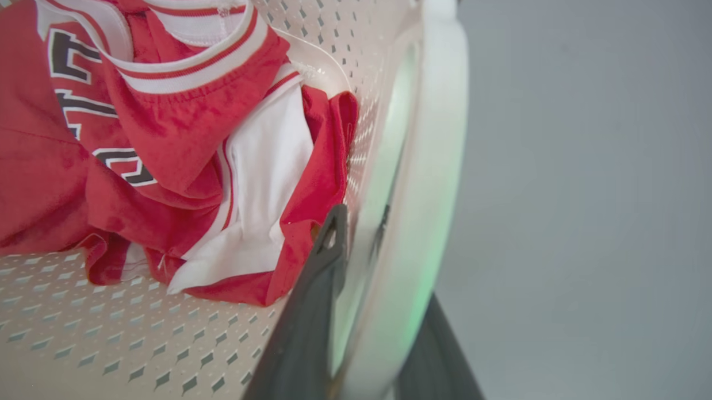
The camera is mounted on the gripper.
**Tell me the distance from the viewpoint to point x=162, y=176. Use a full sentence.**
From the lens, point x=162, y=176 is about 6.3 inches away.

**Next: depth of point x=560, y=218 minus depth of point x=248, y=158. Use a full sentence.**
From the viewpoint, point x=560, y=218 is farther than point x=248, y=158 by approximately 2.1 inches.

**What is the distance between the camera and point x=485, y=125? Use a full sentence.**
The distance from the camera to point x=485, y=125 is 9.2 inches.

